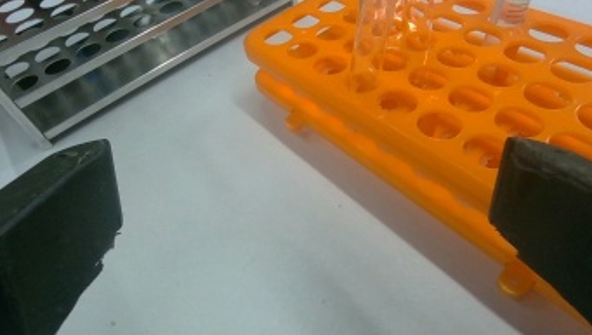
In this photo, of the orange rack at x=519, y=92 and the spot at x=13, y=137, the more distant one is the spot at x=13, y=137.
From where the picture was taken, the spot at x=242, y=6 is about 31.3 centimetres away.
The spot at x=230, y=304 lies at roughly 17.6 centimetres from the camera.
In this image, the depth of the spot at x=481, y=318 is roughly 16.1 centimetres.
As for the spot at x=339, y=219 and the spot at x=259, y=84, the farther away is the spot at x=259, y=84.
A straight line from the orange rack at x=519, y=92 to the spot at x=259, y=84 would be 14.4 centimetres long.
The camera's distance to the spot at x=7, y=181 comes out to 24.4 centimetres.
